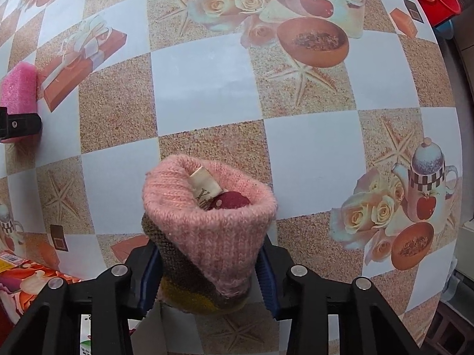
Teleop here, how wide is the pink knitted hat so I can set the jaws? 52 millimeters
What is the distance between the camera and the pink knitted hat? 79 millimeters
